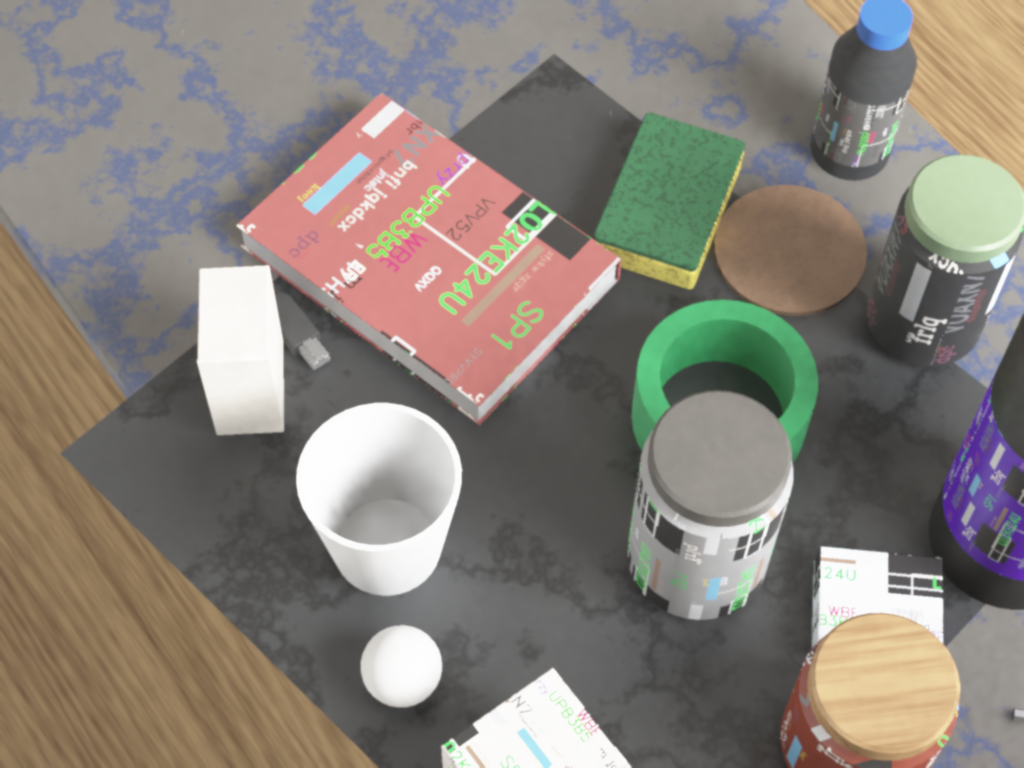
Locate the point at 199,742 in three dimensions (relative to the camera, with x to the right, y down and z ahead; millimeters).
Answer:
(-315, 362, 1944)

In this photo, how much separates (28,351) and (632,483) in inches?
48.44

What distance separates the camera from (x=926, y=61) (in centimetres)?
237.6

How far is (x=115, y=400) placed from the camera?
7.001ft

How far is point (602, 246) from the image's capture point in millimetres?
1152

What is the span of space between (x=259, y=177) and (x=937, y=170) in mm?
418

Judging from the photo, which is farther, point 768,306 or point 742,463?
point 768,306

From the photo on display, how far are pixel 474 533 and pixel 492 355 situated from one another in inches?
4.15

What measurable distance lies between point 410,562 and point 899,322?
31.9 centimetres

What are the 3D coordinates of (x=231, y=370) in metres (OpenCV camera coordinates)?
(-0.153, -0.007, 1.048)

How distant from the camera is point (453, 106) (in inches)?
48.43

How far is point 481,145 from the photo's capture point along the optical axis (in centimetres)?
121.5

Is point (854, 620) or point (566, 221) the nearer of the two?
point (854, 620)

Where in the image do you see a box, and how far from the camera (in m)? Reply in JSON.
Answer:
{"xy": [240, 349], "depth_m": 1.042}

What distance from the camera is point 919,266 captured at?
105.5 cm

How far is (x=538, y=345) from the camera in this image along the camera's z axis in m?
1.125

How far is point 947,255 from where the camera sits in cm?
103.8

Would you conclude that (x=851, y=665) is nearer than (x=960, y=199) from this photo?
Yes
